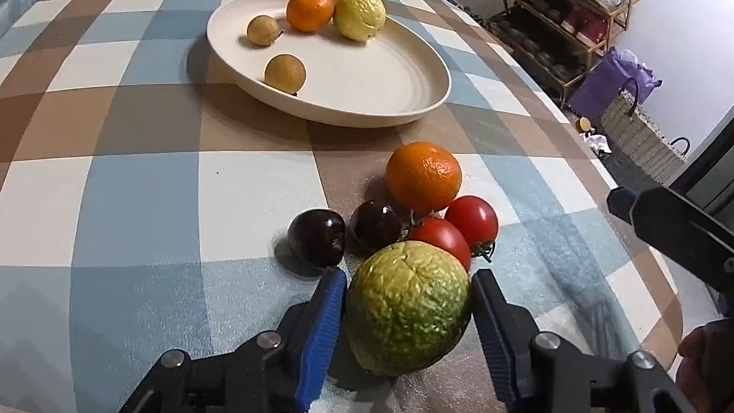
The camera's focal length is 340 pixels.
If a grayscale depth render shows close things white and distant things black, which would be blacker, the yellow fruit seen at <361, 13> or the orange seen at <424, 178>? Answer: The yellow fruit.
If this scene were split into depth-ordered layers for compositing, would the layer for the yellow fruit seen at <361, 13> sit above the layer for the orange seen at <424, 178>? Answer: No.
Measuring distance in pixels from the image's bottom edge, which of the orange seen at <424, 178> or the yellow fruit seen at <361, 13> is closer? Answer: The orange.
